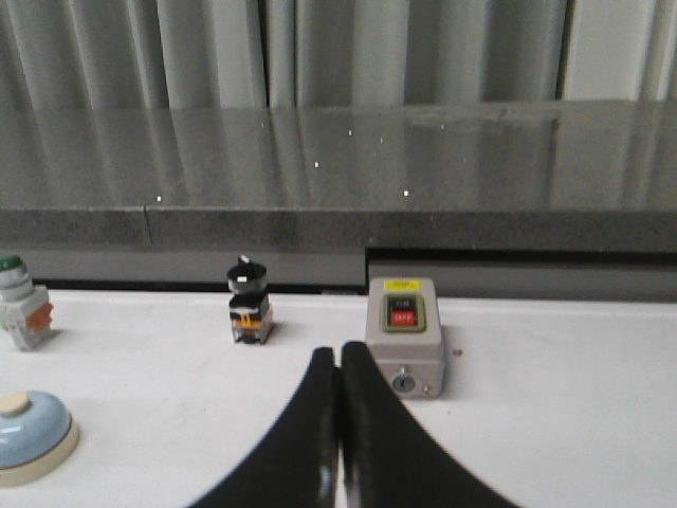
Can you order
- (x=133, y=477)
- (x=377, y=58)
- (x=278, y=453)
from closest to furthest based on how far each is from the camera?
(x=278, y=453)
(x=133, y=477)
(x=377, y=58)

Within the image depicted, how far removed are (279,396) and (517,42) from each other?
2.992ft

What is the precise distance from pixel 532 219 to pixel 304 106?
0.707 metres

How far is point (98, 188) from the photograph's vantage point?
1.948ft

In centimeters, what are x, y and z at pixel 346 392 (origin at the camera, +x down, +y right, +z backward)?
(2.6, 0.2, -9.1)

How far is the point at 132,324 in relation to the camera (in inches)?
20.19

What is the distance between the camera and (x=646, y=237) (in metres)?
0.471

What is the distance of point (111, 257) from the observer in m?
0.570

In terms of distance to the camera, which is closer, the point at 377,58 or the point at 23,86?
the point at 377,58

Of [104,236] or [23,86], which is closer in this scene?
[104,236]

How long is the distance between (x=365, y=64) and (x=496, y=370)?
841 millimetres

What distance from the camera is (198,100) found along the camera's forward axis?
1.151 metres

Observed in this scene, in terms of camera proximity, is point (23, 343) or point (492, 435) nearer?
point (492, 435)

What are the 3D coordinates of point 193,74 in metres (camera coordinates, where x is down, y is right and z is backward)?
(-0.359, -0.305, -1.125)

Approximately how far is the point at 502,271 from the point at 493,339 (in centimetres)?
8.5

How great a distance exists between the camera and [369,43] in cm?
108.9

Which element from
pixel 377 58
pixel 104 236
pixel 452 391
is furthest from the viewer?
pixel 377 58

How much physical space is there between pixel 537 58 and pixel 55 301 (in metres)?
0.939

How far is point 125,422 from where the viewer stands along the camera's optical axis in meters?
0.388

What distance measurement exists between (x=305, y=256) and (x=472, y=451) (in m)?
0.262

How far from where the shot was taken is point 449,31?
3.529 ft

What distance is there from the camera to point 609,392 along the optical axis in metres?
0.394

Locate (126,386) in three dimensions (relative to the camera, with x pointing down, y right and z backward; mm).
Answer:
(117, -169, -425)
